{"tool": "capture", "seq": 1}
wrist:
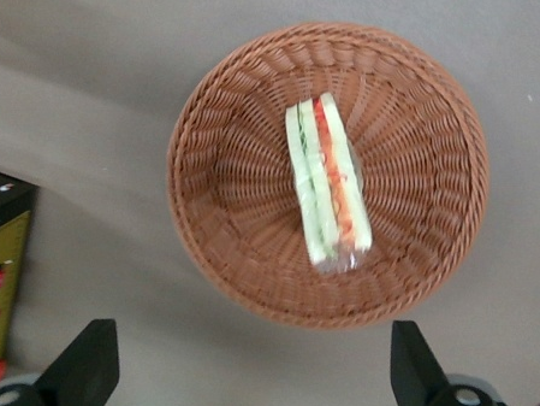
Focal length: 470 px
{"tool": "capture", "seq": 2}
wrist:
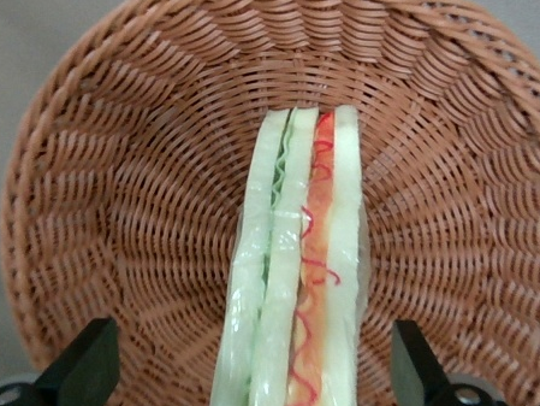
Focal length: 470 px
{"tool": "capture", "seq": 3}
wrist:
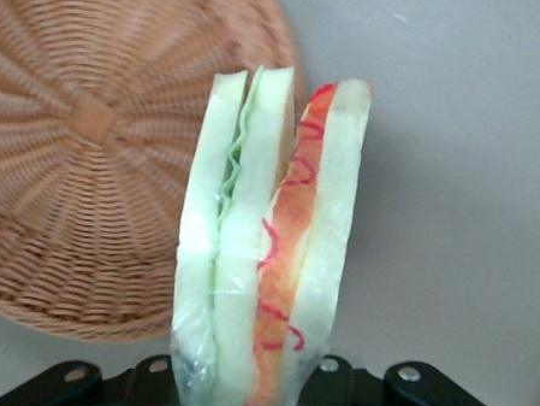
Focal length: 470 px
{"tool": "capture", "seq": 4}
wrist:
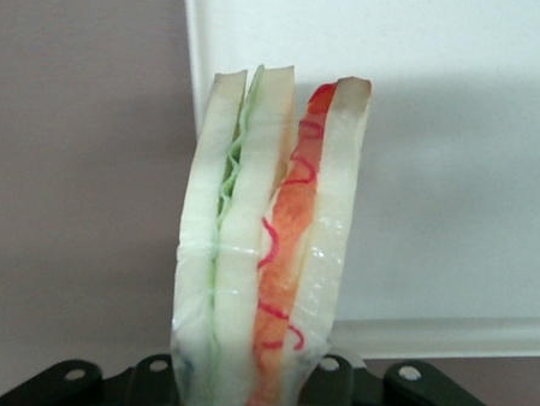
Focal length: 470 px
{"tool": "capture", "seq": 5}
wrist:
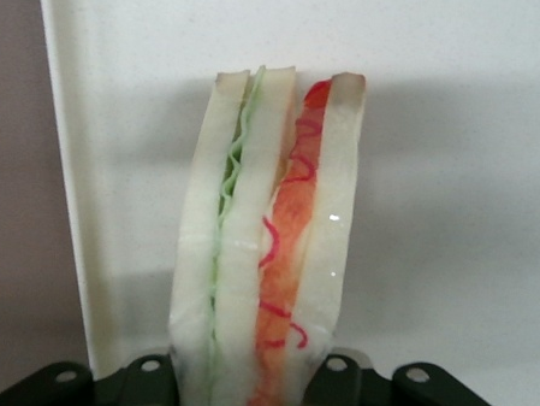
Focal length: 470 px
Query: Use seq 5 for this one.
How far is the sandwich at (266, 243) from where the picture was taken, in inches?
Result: 4.6
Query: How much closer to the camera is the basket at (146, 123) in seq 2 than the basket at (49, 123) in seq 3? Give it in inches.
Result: 2.8
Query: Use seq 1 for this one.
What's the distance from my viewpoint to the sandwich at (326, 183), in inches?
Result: 15.1
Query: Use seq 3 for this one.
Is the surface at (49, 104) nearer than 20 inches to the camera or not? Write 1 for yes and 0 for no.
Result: 1
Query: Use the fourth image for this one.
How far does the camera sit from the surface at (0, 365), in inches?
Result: 12.0
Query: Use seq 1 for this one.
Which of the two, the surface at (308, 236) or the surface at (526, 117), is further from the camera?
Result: surface at (526, 117)
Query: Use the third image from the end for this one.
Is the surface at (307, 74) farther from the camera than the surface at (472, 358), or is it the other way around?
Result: surface at (472, 358)
